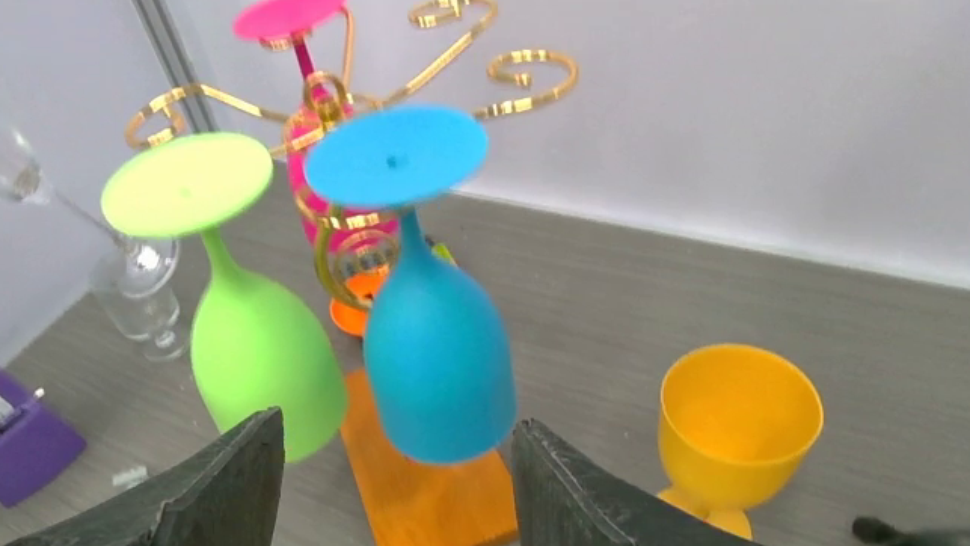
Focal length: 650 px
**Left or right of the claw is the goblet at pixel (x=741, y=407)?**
right

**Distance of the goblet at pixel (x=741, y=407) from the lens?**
approx. 16.2 inches

